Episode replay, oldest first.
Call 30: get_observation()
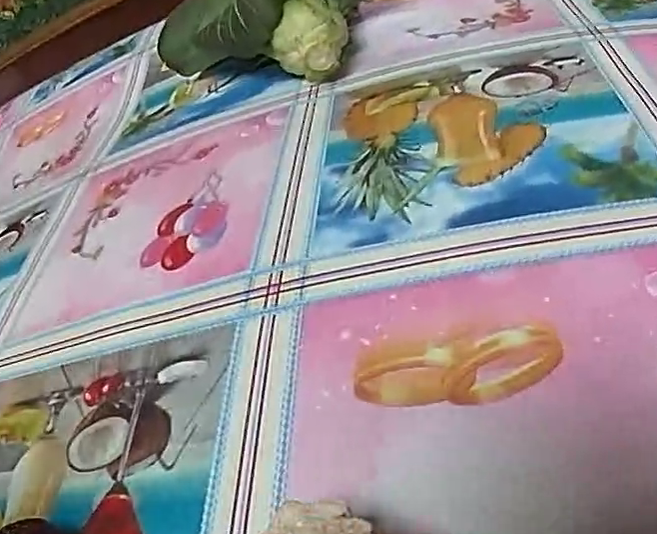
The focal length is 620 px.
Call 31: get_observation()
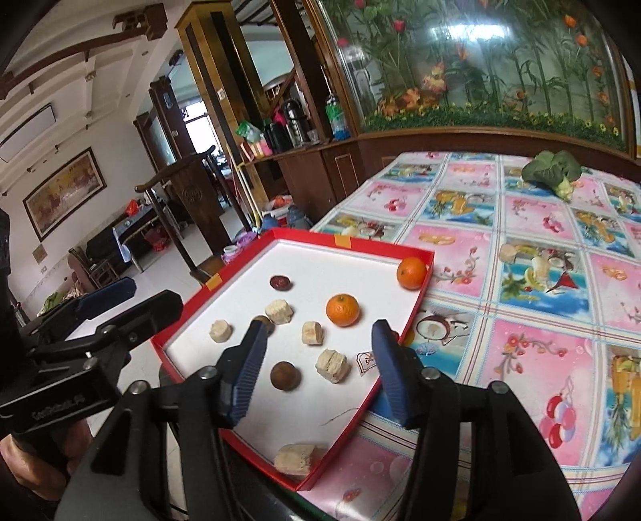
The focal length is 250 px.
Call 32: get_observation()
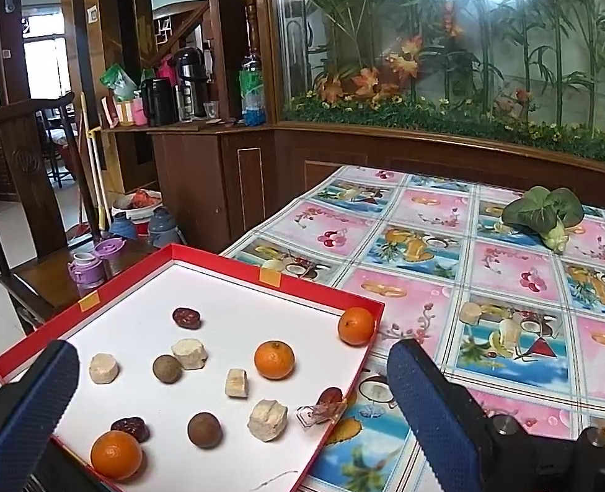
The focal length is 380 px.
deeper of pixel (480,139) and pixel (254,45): pixel (254,45)
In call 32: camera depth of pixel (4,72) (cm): 238
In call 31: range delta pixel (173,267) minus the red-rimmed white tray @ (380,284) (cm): 231
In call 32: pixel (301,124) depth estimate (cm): 154
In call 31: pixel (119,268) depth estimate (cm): 288
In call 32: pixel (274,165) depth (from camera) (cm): 167
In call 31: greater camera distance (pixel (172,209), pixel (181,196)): pixel (172,209)
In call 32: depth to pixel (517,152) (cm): 118
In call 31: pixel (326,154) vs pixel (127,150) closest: pixel (326,154)
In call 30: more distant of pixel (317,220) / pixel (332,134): pixel (332,134)
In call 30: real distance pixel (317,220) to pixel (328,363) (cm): 7
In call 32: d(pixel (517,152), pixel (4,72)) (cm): 380
